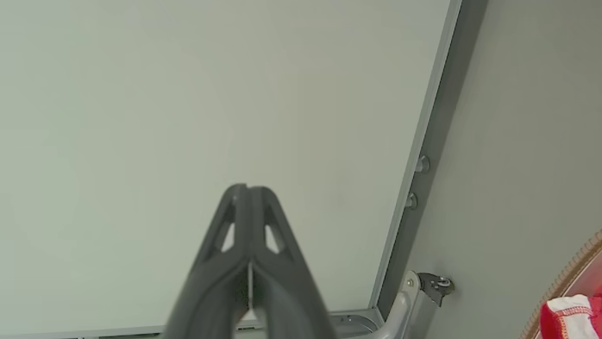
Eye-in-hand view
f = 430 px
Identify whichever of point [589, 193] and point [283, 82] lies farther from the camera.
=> point [283, 82]
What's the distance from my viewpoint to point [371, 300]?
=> 104.9 centimeters
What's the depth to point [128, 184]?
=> 73.6 centimeters
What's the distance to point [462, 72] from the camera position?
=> 81.9 centimeters
